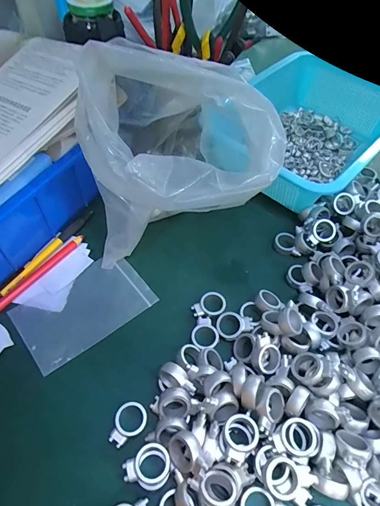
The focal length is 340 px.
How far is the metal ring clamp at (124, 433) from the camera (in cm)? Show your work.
Endpoints: (142, 405), (111, 443)
Actual span ≈ 4.0 cm
Span in pixels = √((142 − 111)² + (443 − 405)²) = 49 px
Depth = focal length × actual span / span in pixels = 340 × 4.0 / 49 = 27.8 cm
